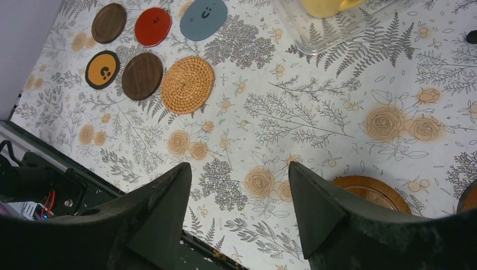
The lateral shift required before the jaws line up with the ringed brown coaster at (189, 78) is 8.2 centimetres to the left.
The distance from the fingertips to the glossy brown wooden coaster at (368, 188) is 19.7 centimetres.
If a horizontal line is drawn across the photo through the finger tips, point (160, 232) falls below it.
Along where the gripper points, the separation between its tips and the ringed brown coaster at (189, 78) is 24.5 centimetres.
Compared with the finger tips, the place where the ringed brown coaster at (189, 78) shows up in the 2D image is higher.
